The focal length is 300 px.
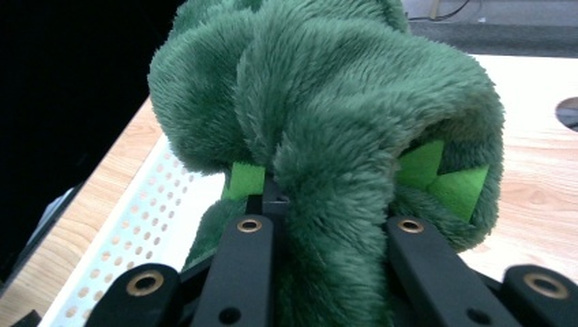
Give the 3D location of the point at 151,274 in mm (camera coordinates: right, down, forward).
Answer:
(-28, 23, 61)

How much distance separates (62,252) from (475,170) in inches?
16.76

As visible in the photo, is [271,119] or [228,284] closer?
[228,284]

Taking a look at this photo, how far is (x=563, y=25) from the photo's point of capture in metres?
1.19

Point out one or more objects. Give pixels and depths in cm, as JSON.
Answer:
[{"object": "fur", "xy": [327, 102], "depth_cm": 7.3}]

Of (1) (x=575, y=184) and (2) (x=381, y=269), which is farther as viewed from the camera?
(1) (x=575, y=184)

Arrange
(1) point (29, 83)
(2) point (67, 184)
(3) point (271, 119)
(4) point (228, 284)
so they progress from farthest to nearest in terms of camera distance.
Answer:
(2) point (67, 184), (1) point (29, 83), (3) point (271, 119), (4) point (228, 284)

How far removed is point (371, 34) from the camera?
7.2 cm

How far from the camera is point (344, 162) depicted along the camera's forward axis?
7.2cm

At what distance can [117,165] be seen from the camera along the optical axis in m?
0.40

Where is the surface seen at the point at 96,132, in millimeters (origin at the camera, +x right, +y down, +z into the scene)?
(-685, -108, 1048)

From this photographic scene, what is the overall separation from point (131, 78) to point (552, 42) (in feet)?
5.40

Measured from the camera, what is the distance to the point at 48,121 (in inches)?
35.16

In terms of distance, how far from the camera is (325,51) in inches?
2.86

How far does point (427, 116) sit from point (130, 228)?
0.28 metres

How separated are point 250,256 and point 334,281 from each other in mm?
21

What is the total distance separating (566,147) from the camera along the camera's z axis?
283 millimetres

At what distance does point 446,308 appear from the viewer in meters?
0.05
